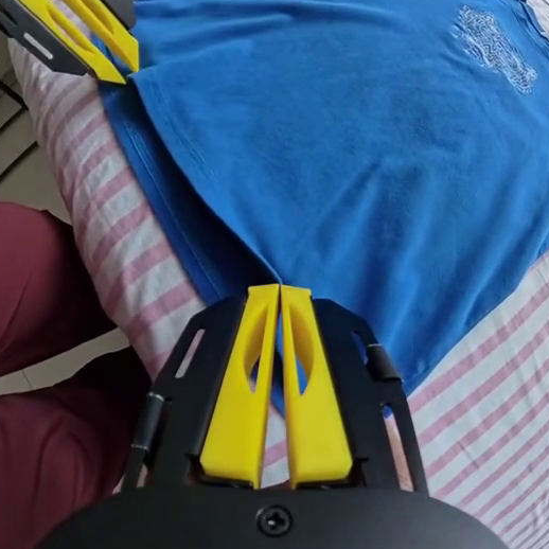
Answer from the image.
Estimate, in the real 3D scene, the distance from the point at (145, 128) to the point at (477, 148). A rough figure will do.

About 35 centimetres.

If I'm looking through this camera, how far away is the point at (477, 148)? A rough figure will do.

Maybe 27 centimetres.

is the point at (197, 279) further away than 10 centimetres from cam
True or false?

true

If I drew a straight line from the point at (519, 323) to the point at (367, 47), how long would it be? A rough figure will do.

Close to 36 centimetres.

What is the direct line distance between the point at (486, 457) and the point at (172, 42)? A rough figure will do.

Approximately 59 centimetres.

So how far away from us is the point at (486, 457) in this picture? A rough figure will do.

Roughly 26 centimetres from the viewpoint.

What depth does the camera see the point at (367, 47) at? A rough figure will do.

The point at (367, 47) sits about 27 centimetres away.

